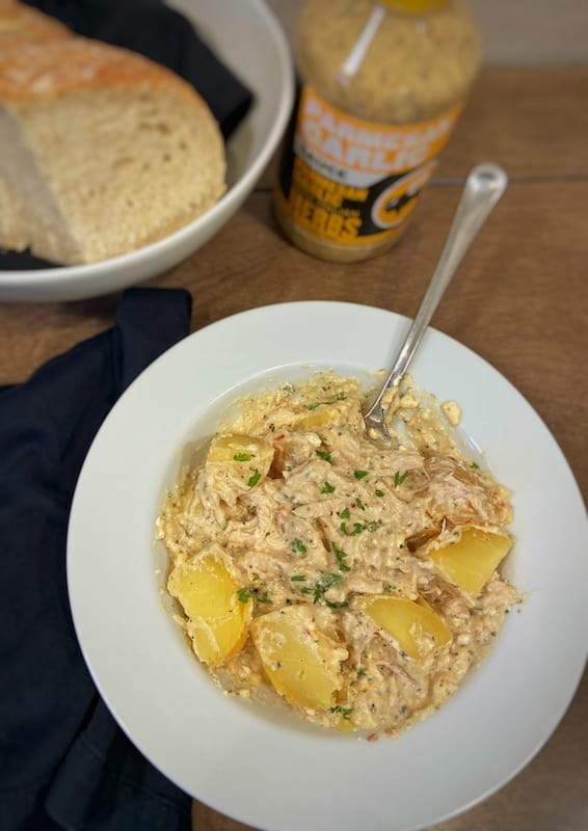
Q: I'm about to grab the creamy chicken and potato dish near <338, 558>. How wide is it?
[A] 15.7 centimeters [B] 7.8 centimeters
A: [A]
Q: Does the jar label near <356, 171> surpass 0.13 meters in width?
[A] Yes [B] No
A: [B]
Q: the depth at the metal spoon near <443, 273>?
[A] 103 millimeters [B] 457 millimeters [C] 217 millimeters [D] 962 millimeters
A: [B]
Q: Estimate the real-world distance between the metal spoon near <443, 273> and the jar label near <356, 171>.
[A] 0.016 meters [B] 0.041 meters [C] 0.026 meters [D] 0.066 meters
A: [D]
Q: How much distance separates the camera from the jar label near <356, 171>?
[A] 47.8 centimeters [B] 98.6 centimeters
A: [A]
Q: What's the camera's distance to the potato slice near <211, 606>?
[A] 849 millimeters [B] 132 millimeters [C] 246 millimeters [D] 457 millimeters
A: [D]
